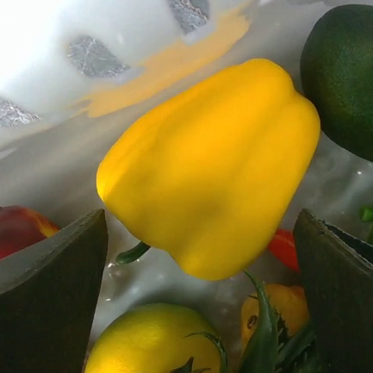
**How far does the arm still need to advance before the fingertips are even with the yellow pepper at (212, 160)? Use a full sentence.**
For the fingertips to be even with the yellow pepper at (212, 160), the arm must advance 0.008 metres.

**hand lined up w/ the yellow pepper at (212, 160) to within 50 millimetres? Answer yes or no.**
yes

